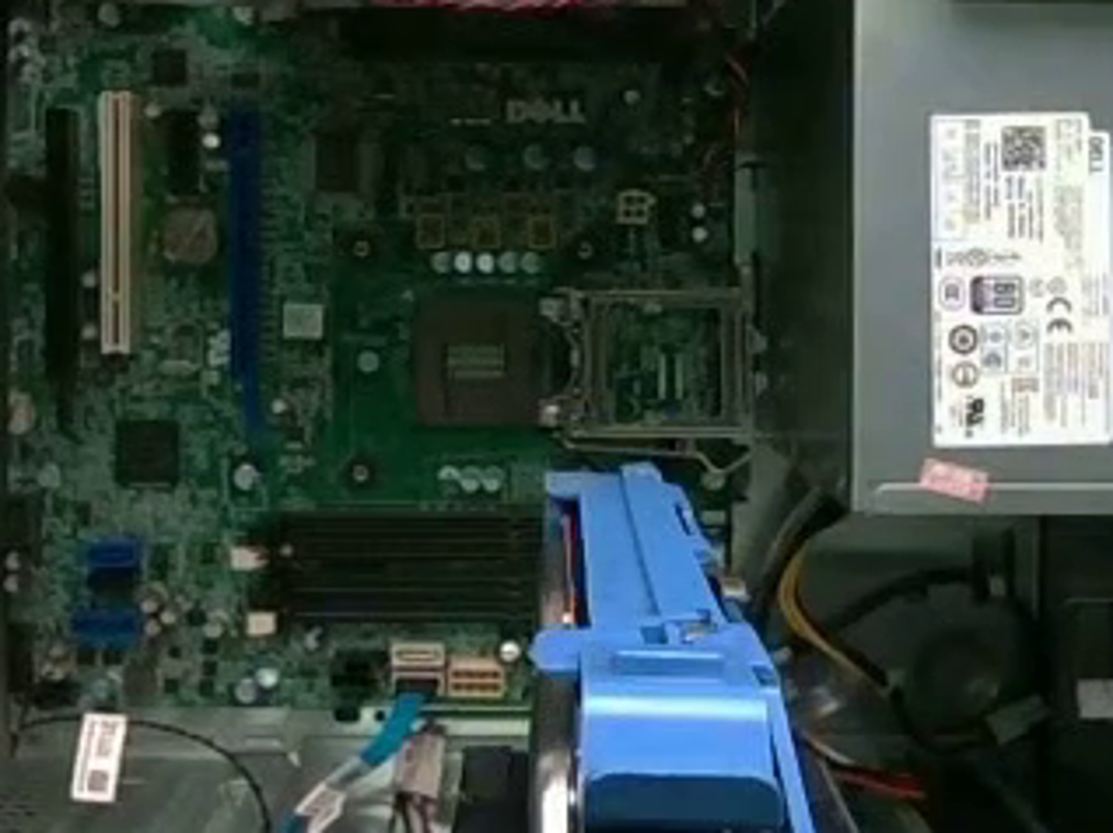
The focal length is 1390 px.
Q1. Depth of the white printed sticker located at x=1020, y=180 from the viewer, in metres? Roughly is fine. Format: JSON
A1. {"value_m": 0.32}

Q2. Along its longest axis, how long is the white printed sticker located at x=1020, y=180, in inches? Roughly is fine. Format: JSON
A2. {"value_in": 3}

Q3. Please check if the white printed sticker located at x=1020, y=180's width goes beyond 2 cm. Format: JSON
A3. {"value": true}

